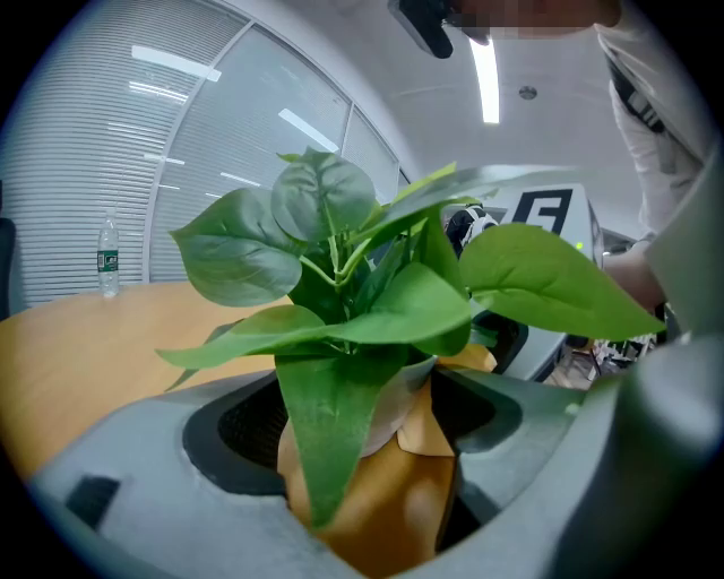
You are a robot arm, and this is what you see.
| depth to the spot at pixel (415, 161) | 8.6 ft |
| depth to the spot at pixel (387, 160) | 6.2 ft |
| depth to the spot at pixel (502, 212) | 7.6 ft |
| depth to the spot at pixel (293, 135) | 2.8 ft |
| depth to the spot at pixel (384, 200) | 6.4 ft |
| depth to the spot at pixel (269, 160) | 2.6 ft |
